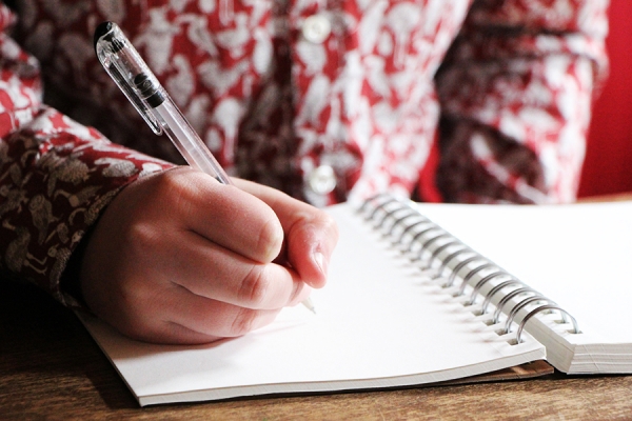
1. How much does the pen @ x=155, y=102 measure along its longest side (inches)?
5.4 inches
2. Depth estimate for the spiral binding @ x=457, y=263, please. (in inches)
17.7 inches
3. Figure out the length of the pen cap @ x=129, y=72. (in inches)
1.9 inches
